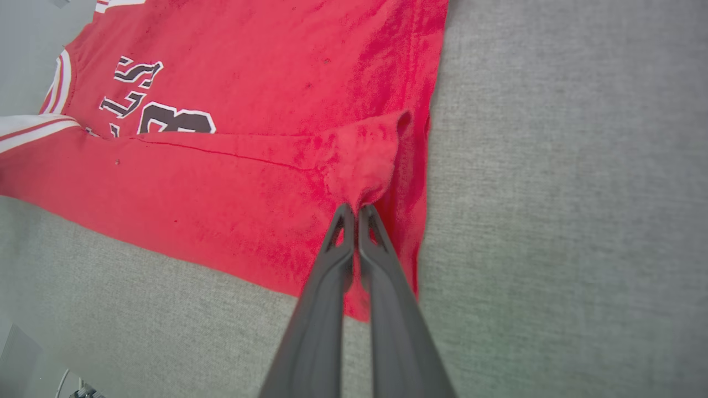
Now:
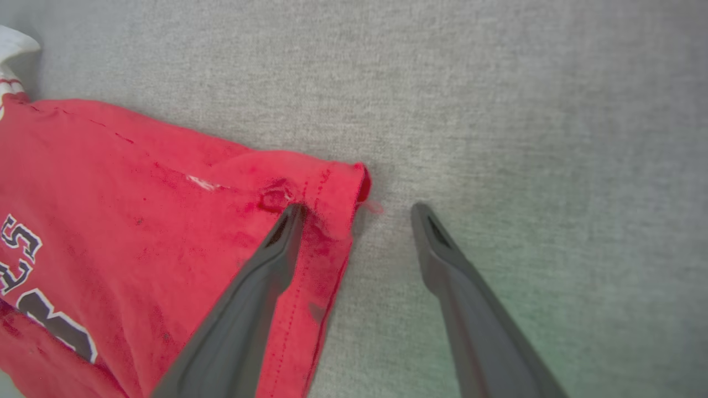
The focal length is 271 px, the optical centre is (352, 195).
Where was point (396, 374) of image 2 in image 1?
[494, 149]
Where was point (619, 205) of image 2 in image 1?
[641, 22]
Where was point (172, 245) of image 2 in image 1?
[286, 95]
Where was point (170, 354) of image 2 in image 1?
[274, 176]
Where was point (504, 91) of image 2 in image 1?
out of view
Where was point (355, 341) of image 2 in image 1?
[457, 131]
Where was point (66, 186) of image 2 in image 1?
[178, 78]
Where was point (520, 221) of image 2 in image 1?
[578, 36]
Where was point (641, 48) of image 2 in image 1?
out of view
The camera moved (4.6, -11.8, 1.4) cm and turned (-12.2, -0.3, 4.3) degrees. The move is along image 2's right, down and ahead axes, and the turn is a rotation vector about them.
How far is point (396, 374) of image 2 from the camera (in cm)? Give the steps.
In image 1: (494, 149)
Lens distortion: small
Without the rotation = (494, 149) rotated by (12.2, 0.3, -4.3) degrees = (499, 75)
Disparity in y = 75 − 374 = -299 px
Pixels from centre = 75 − 195 = -120 px
Depth = (focal length × move down − pixels from centre × move ahead) / disparity = (271 × (-11.8) − (-120) × 1.4) / (-299) = (-3197.8 − (-168)) / (-299) = -3029.8 / (-299) = 10.1 cm
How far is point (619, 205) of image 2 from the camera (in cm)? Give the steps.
In image 1: (641, 22)
Lens distortion: too large to triangulate
Estimated depth ≈ 8.1 cm
